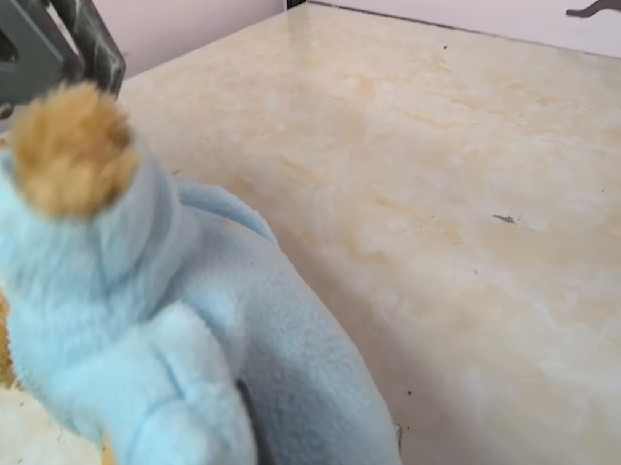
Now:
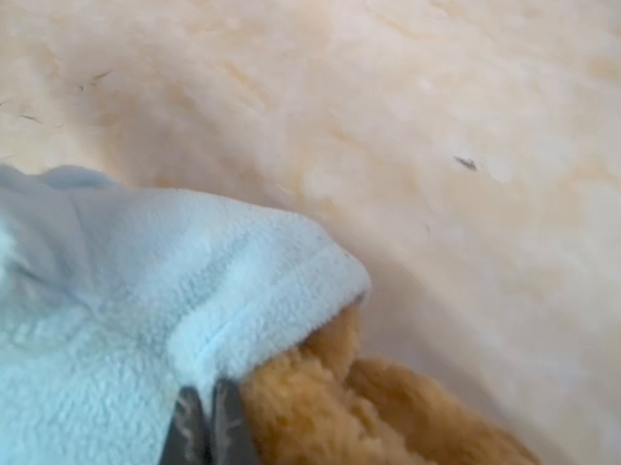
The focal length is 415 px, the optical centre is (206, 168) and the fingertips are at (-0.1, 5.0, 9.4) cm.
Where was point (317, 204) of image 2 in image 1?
[370, 257]
